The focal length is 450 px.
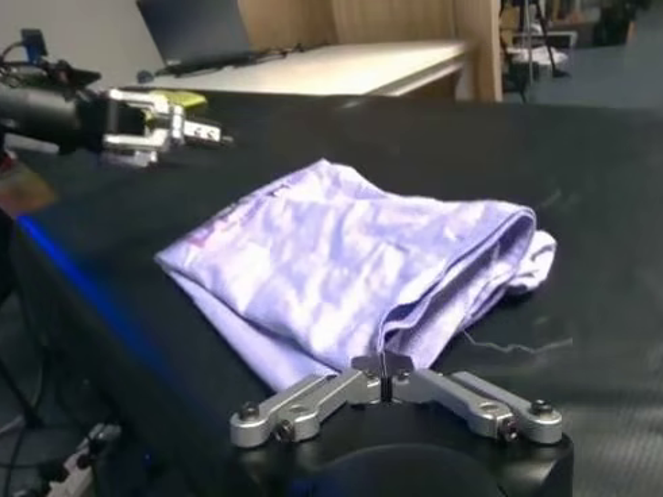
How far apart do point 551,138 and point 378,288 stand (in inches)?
13.92

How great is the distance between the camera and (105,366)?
370mm

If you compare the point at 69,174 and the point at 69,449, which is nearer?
the point at 69,174

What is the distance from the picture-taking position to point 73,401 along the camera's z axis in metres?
1.21

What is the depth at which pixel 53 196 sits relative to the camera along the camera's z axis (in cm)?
68.2

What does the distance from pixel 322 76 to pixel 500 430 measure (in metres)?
1.16

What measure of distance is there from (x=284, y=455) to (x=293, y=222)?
0.784 feet

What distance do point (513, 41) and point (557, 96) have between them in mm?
1254

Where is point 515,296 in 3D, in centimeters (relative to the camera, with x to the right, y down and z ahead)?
(12.2, 3.2, 28.7)

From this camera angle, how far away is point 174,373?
11.61 inches

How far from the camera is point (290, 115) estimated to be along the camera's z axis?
825mm

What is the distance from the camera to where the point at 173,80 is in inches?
64.09

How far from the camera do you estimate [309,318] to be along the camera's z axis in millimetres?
265

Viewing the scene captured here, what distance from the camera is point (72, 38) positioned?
307.8 cm

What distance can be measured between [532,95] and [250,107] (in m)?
3.06

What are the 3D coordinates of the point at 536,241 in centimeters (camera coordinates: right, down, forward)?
(14.4, -0.5, 30.2)

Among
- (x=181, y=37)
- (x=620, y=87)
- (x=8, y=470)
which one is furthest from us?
(x=620, y=87)

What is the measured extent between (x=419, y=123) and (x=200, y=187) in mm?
316

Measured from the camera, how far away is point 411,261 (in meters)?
0.27

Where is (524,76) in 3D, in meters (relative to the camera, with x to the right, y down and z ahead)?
(1.527, -1.359, 3.421)

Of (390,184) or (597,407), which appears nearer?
(597,407)

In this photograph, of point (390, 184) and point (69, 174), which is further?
point (69, 174)

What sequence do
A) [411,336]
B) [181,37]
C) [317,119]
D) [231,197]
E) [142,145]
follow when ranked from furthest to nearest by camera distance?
[181,37], [317,119], [231,197], [142,145], [411,336]
